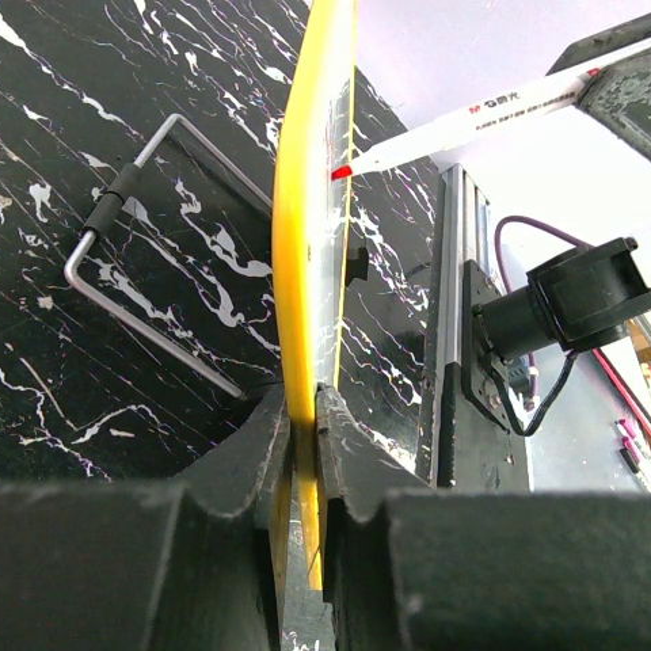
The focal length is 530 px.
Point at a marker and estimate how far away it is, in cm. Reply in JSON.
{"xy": [555, 91], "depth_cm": 15.5}
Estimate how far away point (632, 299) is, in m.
0.434
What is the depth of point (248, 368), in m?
0.298
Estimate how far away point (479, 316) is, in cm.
53.2
